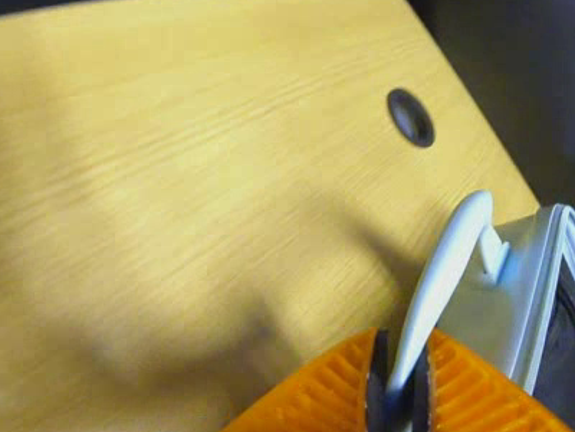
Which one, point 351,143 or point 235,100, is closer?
point 235,100

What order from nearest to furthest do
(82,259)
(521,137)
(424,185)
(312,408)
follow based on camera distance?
(312,408), (82,259), (424,185), (521,137)

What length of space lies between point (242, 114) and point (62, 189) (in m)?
0.100

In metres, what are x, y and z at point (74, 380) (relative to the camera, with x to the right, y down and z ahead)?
(-0.076, 0.065, 0.134)

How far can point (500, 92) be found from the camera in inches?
14.68

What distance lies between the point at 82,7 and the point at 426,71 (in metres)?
0.287

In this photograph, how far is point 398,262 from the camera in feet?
0.834

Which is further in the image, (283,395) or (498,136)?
(498,136)

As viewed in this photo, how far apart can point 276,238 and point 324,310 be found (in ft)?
0.144

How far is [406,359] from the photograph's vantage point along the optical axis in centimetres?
12.0

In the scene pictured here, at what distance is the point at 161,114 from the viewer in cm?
18.9

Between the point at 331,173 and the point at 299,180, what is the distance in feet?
0.078

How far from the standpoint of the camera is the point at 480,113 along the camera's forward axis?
0.396 meters

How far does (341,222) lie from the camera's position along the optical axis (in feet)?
0.776

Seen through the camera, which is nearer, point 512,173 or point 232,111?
point 232,111

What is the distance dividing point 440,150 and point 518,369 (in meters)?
0.225

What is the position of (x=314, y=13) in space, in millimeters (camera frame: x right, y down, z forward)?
(12, -153, 280)

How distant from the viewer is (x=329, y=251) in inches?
8.84

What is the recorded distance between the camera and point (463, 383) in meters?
0.104

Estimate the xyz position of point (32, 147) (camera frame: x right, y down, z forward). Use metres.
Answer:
(-0.097, -0.022, 0.149)

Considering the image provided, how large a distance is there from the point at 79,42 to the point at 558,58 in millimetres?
364

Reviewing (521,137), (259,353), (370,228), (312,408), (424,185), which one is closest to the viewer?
(312,408)

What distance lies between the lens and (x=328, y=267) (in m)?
0.221
